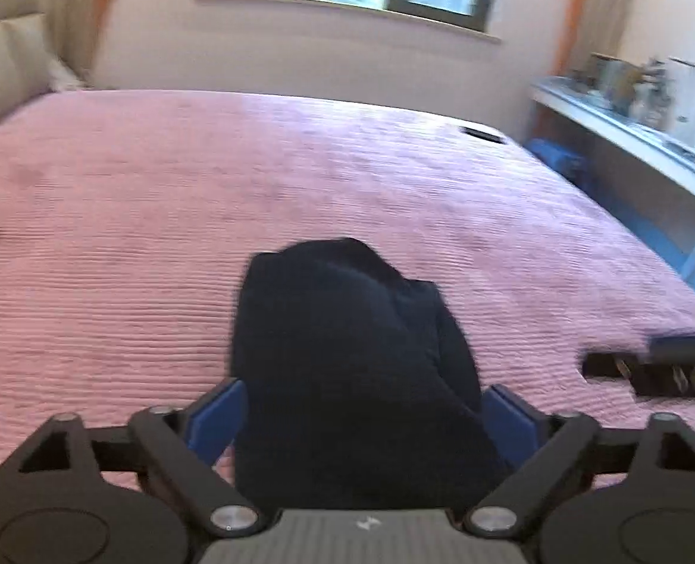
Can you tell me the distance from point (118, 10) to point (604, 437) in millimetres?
2402

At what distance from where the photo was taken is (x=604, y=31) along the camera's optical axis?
194.4cm

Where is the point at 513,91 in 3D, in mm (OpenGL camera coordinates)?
(995, 1157, -2364)

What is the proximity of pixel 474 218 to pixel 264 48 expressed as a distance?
5.436ft

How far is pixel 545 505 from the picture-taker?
0.062 m

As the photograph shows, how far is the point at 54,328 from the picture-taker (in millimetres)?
453

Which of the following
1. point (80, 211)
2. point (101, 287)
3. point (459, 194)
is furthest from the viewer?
point (459, 194)

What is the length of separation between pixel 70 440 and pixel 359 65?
237.3 cm

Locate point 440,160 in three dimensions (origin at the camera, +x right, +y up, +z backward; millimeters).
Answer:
(258, 339, -1184)

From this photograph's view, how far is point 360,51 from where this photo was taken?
2.094m

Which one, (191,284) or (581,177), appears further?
(581,177)

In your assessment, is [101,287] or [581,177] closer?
[101,287]

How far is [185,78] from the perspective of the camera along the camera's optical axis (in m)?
1.960

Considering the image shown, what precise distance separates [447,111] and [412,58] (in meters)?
0.384

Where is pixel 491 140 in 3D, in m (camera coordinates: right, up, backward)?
(0.527, 0.522, -1.511)

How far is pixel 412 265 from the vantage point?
2.282ft

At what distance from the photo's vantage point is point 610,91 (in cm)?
186.3

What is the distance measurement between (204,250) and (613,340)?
0.650 m

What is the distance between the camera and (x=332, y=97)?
220.1 centimetres

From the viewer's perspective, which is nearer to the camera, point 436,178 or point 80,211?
point 80,211

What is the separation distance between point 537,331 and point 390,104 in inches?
78.39

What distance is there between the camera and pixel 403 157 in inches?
45.10

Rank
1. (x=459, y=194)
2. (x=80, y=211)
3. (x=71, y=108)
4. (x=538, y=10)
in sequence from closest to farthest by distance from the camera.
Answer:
(x=80, y=211)
(x=459, y=194)
(x=71, y=108)
(x=538, y=10)
